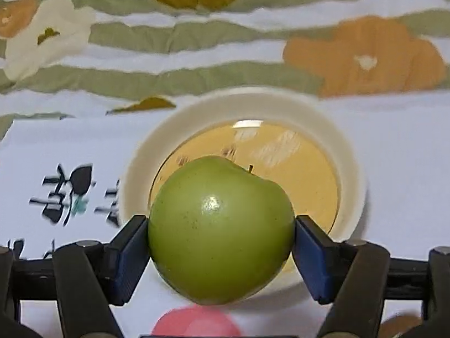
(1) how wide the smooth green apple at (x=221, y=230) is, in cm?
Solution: 4.8 cm.
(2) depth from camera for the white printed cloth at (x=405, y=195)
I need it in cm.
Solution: 32.5 cm.
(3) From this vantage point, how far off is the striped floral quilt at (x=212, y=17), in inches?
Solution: 34.3 in.
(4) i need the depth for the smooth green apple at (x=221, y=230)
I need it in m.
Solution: 0.120 m.
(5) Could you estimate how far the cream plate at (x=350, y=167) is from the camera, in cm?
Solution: 32.4 cm.
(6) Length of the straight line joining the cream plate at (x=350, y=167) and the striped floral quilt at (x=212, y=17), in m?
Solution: 0.623 m.
